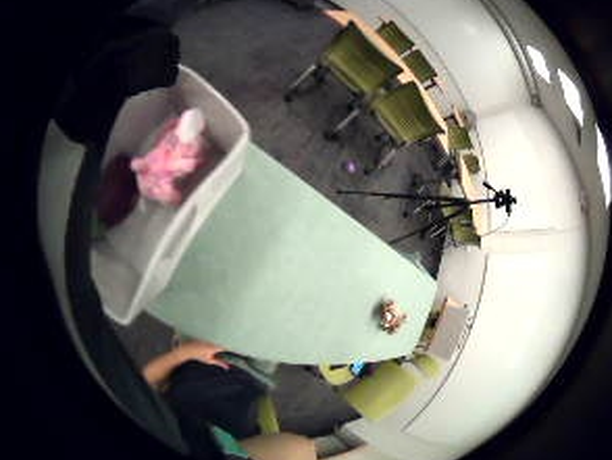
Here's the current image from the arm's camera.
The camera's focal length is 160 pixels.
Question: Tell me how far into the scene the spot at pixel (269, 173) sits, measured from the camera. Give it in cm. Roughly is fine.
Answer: 32 cm

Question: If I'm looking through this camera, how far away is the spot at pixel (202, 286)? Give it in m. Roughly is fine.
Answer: 0.27 m

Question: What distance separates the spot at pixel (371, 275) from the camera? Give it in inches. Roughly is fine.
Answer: 17 in

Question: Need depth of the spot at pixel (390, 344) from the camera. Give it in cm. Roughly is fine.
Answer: 52 cm

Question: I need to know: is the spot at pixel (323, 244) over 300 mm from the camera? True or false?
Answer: true

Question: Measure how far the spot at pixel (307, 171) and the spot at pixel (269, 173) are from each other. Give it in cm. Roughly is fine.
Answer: 88 cm

